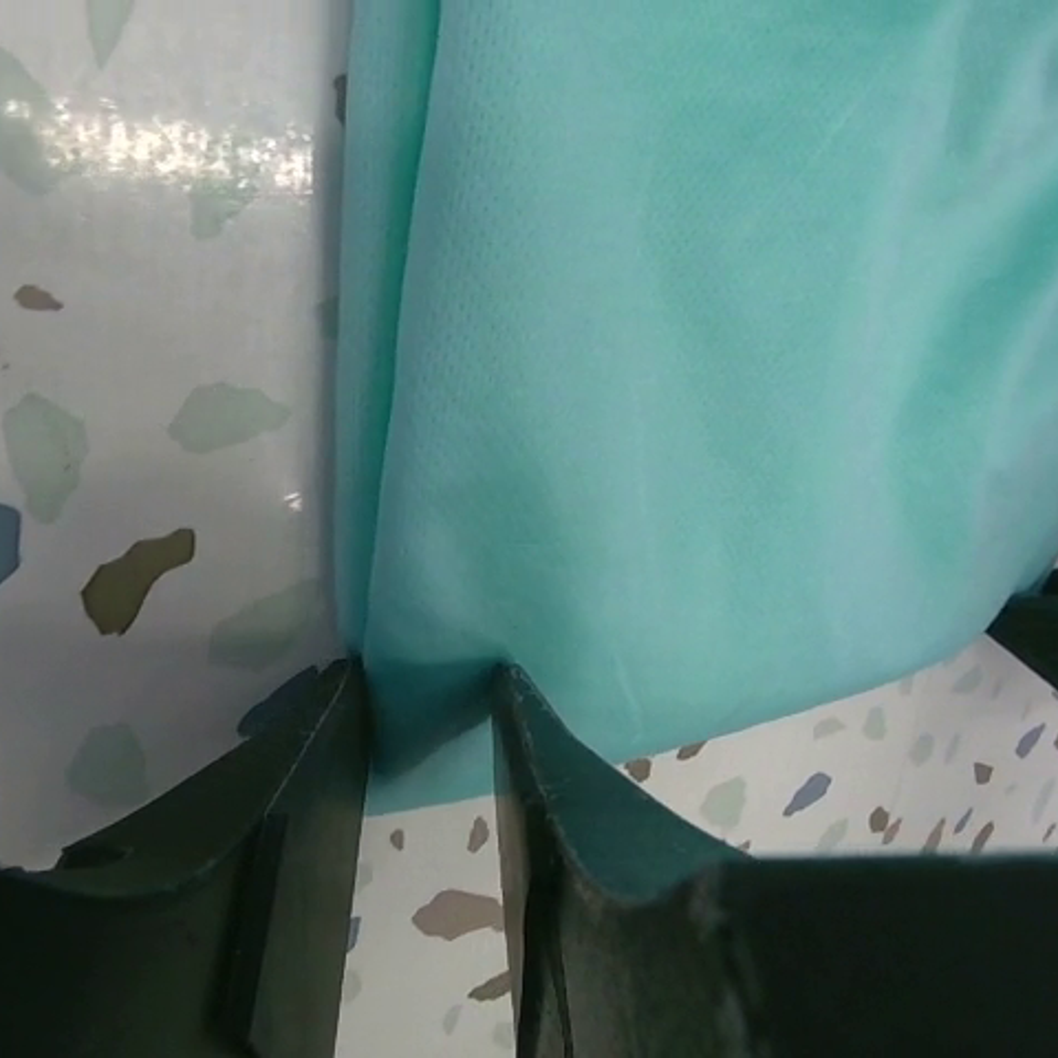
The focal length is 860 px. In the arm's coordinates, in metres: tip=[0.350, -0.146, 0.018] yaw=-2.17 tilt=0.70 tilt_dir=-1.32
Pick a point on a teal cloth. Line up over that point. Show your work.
Teal cloth: pixel (748, 314)
Spot straight below the gripper: (417, 668)
Gap right in the image ≈ 0.075 m
Gap up in the image ≈ 0.059 m
Image right, in the arm's axes = (cos(yaw), sin(yaw)) = (cos(-2.17), sin(-2.17)) = (-0.564, -0.826)
Image up, in the arm's axes = (-sin(yaw), cos(yaw)) = (0.826, -0.564)
Move = gap right * image right + gap up * image up = 0.075 * (-0.564, -0.826) + 0.059 * (0.826, -0.564) = (0.006, -0.095) m
Target = tip + move = (0.350, -0.146) + (0.006, -0.095) = (0.356, -0.241) m
Distance to move = sqrt(0.006^2 + (-0.095)^2) = 0.095 m
Lined up before moving (within 0.02 m)? 0.095 >= 0.02, so no
